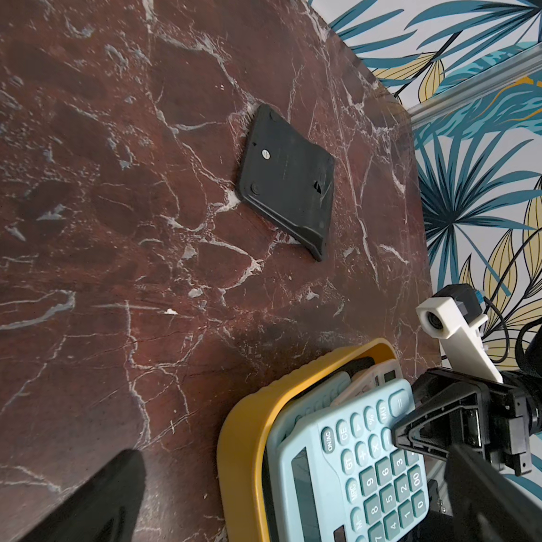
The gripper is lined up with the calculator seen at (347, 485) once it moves 1.5 inches right and 5.6 inches down.
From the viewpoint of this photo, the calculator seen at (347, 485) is 9.2 inches away.
